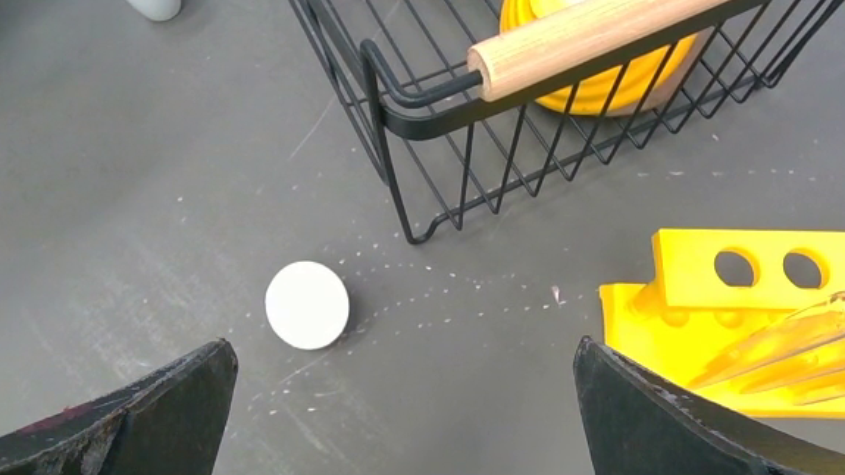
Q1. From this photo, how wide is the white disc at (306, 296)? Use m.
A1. 0.052

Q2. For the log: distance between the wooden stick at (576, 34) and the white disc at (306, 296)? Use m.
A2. 0.219

